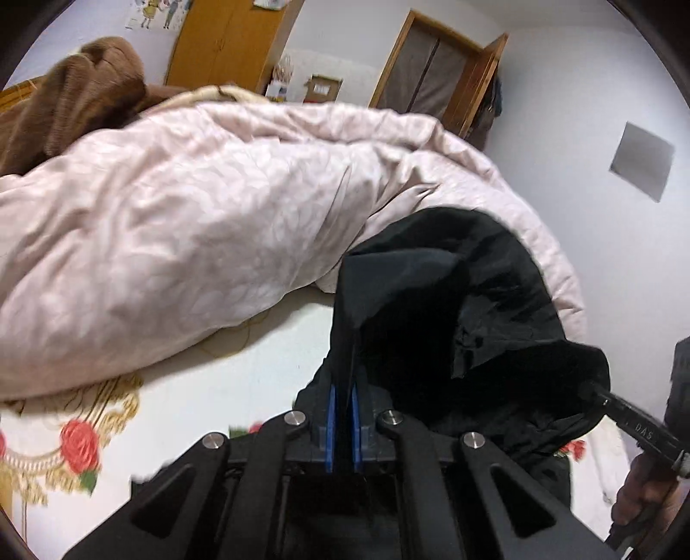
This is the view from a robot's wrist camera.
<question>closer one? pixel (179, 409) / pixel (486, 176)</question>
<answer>pixel (179, 409)</answer>
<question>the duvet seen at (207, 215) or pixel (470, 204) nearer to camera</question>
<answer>the duvet seen at (207, 215)</answer>
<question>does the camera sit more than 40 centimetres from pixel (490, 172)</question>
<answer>yes</answer>
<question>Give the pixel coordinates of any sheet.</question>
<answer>(242, 387)</answer>
